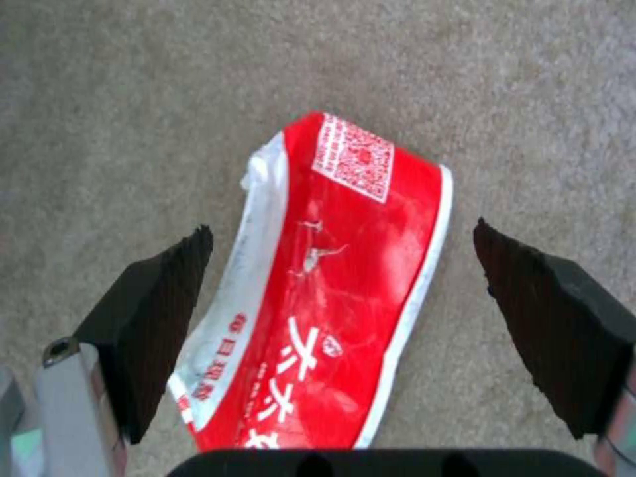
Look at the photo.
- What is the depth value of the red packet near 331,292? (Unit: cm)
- About 15.6 cm.
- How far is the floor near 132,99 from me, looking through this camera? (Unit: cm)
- Looks like 19.4 cm.
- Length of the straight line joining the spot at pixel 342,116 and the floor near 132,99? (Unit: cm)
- About 12.7 cm, straight-line.
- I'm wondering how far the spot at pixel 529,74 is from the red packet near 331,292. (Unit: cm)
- Close to 13.7 cm.
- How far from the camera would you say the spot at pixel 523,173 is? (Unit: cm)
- Somewhere near 17.1 cm.
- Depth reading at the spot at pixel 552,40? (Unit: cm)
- That's 16.9 cm.
